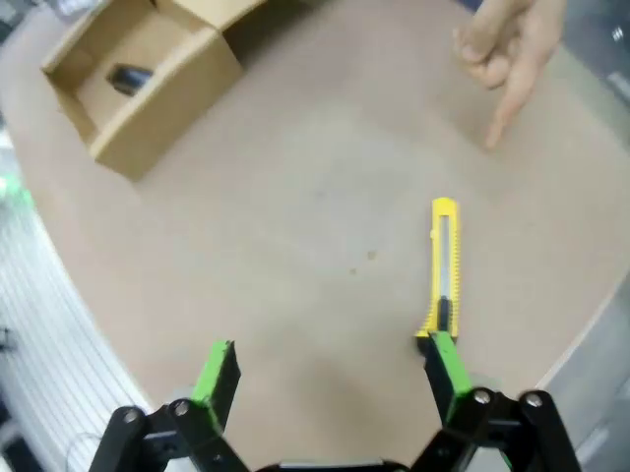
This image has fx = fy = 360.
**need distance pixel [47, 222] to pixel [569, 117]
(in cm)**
Close to 68cm.

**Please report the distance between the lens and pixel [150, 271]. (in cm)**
36cm from the camera.

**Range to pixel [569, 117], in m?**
The depth is 0.31m.

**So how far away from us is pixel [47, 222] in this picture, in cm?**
40cm.

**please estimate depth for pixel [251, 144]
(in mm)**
Somewhere near 361mm.

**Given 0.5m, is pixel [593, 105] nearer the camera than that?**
yes

